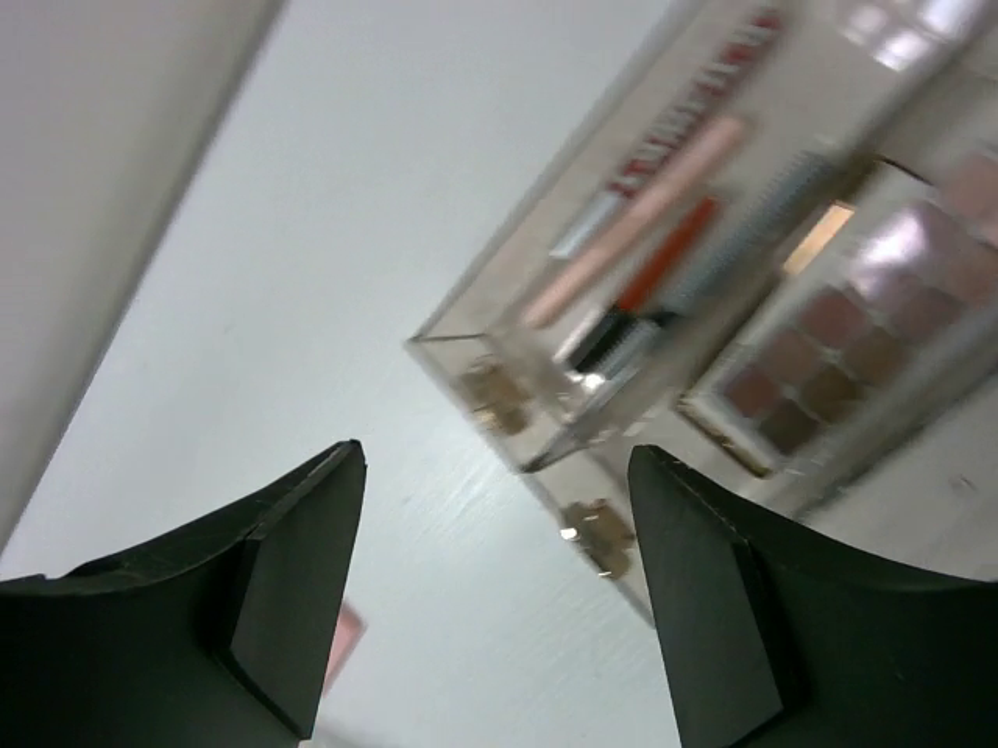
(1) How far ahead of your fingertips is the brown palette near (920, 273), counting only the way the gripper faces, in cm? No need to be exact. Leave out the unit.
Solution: 9
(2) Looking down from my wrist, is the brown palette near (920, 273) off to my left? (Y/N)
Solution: N.
